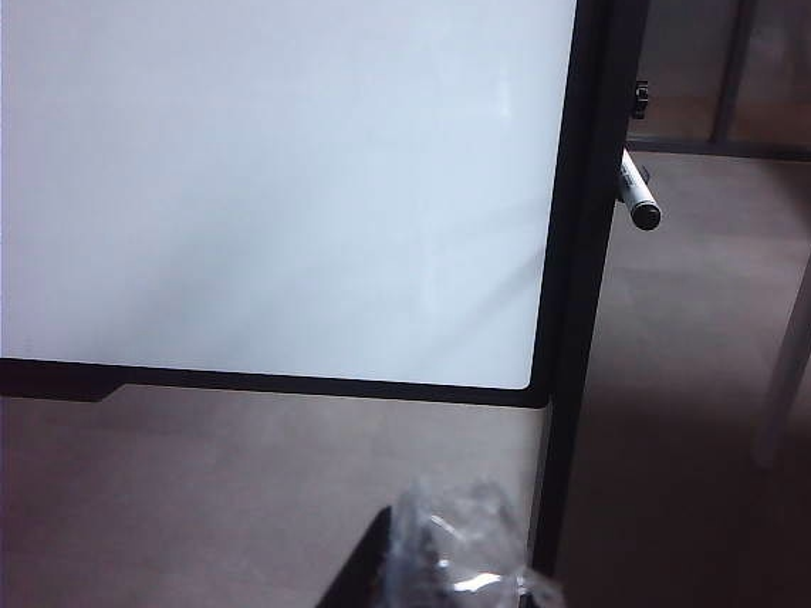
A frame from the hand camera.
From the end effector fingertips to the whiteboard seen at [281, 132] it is 34.4 centimetres.
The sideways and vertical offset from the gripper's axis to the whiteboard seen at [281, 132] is 11.0 centimetres to the left and 5.8 centimetres down.
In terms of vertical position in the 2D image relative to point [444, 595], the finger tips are further up.
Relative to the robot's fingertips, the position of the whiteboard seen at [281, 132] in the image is higher.
